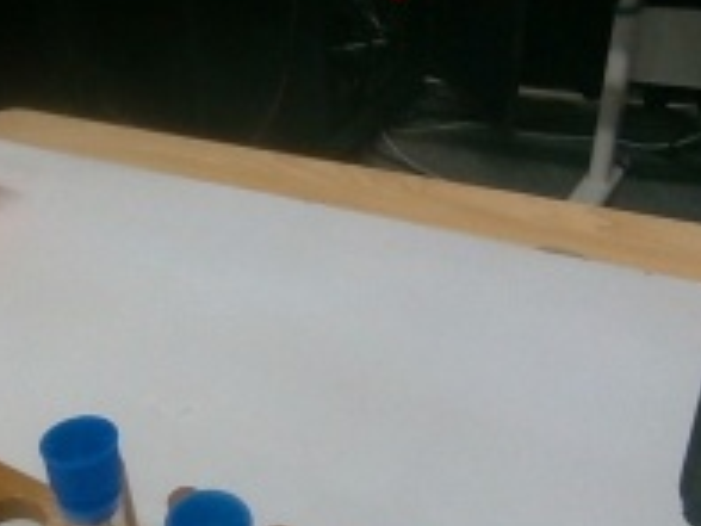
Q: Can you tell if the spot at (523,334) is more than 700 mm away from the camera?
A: No
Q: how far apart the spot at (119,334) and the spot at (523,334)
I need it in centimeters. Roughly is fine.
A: 20 cm
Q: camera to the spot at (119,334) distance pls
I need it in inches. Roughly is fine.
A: Maybe 15 in.
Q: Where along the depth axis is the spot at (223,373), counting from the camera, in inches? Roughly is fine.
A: Estimated at 14 in.
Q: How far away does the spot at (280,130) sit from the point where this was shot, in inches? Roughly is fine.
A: Looks like 69 in.
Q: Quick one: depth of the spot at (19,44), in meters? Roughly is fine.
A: It's about 1.51 m away.
